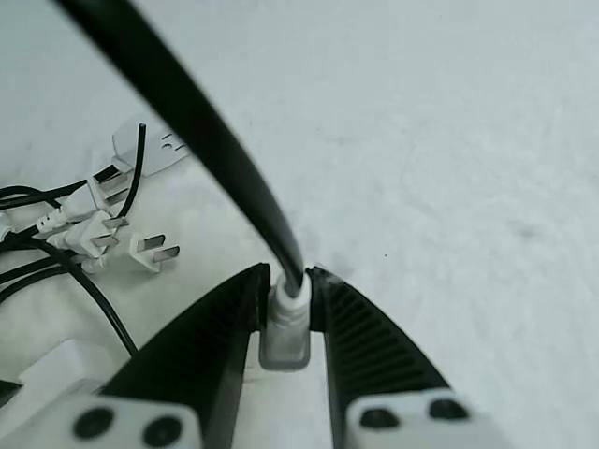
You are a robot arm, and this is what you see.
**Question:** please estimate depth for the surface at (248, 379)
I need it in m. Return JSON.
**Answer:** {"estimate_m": 0.192}

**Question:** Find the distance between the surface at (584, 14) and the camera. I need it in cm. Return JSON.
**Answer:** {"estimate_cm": 24.1}

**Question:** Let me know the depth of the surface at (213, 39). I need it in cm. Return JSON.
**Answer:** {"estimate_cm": 29.1}

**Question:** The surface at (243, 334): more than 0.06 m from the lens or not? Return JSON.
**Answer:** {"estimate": true}

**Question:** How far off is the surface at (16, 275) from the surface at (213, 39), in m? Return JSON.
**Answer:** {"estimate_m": 0.191}

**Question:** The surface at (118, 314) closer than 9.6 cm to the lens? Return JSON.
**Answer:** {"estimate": false}

